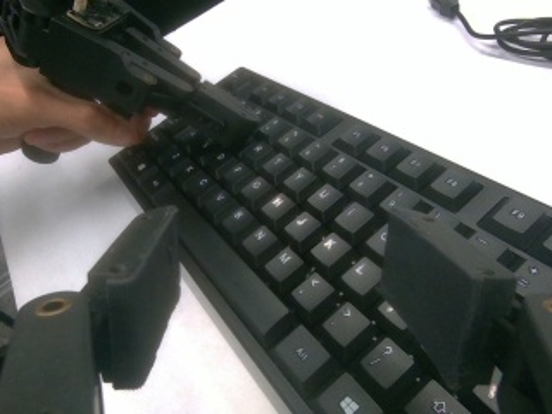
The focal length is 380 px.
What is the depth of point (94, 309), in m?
0.07
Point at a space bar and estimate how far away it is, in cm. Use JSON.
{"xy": [254, 304], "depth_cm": 16.0}
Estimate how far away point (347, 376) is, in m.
0.13
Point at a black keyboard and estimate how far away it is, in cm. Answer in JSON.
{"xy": [285, 202], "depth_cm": 18.8}
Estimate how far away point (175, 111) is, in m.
0.21
